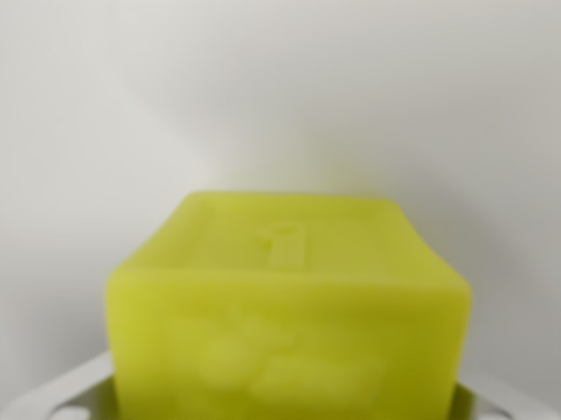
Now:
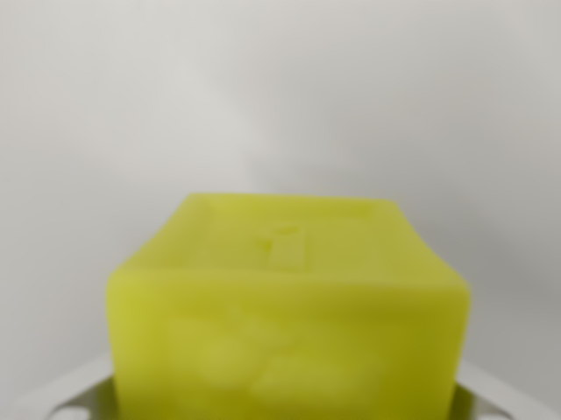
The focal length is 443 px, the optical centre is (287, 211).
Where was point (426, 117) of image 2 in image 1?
[507, 135]
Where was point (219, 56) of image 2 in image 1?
[181, 39]
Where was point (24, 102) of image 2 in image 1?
out of view
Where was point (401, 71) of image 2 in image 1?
[472, 62]
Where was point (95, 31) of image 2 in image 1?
out of view
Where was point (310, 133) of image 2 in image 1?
[326, 159]
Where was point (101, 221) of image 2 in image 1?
[8, 292]
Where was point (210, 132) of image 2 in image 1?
[170, 158]
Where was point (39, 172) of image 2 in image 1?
out of view
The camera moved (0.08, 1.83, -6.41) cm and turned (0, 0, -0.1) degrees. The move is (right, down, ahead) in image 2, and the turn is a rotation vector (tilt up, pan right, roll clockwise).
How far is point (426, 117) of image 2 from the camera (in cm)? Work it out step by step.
Match in image 1: (507, 135)
Lens distortion: small
Corrected for the turn = (507, 135) rotated by (0, 0, 0.1) degrees = (507, 135)
Parallax in x = 507 − 426 = 81 px
Pixels from centre = 507 − 287 = 220 px
Depth = (focal length × move right − pixels from centre × move ahead) ÷ parallax = (443 × 0.08 − 220 × (-6.41)) ÷ 81 = (35.44 − (-1410.2)) ÷ 81 = 1445.64 ÷ 81 = 17.8 cm
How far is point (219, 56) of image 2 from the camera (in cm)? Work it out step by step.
Match in image 1: (181, 39)
Lens distortion: small
Corrected for the turn = (181, 39) rotated by (0, 0, 0.1) degrees = (181, 39)
Parallax in x = 181 − 219 = -38 px
Pixels from centre = 181 − 287 = -106 px
Depth = (focal length × move right − pixels from centre × move ahead) ÷ parallax = (443 × 0.08 − (-106) × (-6.41)) ÷ (-38) = (35.44 − 679.46) ÷ (-38) = -644.02 ÷ (-38) = 16.9 cm
